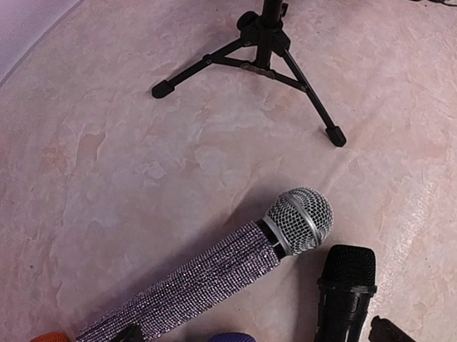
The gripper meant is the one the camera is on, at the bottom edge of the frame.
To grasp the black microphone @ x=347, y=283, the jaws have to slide right.
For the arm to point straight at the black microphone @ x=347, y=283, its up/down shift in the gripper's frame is 62 millimetres down.
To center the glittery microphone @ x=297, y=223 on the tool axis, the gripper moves 30 millimetres to the right and 23 millimetres down.
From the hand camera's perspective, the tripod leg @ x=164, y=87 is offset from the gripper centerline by 66 millimetres up.
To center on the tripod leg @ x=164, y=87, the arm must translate left.
